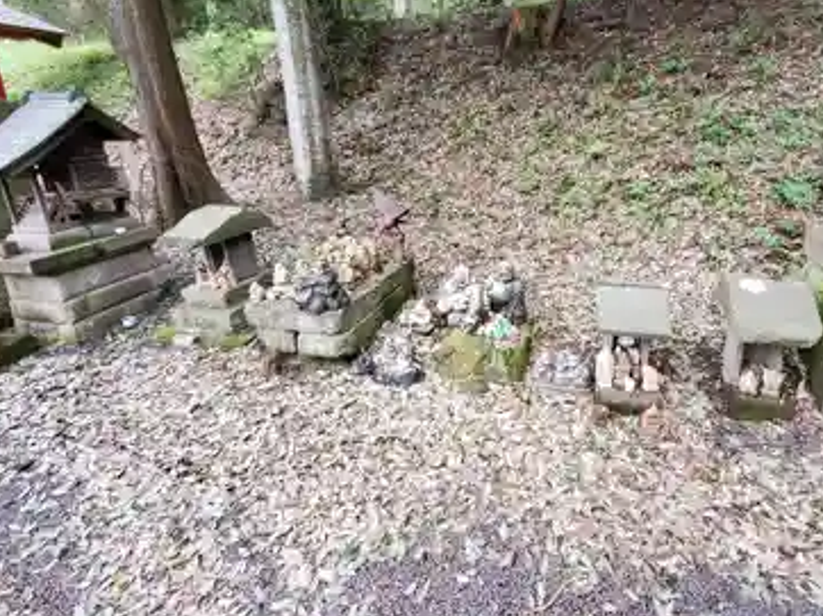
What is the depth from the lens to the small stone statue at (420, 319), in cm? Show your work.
Opposite edges: (398, 318), (437, 318)
Actual size parallel to the image plane: about 28.8 cm
Size in pixels = 437 - 398 = 39 px
Focal length: about 550 px
Distance = focal length * actual size / size in pixels = 550 * 28.8 / 39 = 406.2 cm
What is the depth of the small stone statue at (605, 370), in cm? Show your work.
Opposite edges: (605, 345), (602, 389)
Actual size parallel to the image plane: about 27.2 cm
Size in pixels = sqrt((605 - 602)^2 + (389 - 345)^2) = 44 px
Distance = focal length * actual size / size in pixels = 550 * 27.2 / 44 = 340.0 cm
